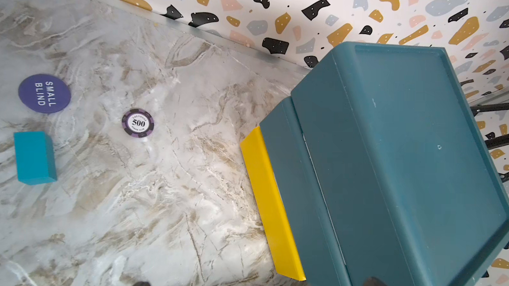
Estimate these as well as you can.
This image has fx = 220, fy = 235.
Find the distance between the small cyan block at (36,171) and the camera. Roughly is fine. ~0.23 meters.
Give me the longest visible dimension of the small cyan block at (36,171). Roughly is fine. ~0.05 meters.
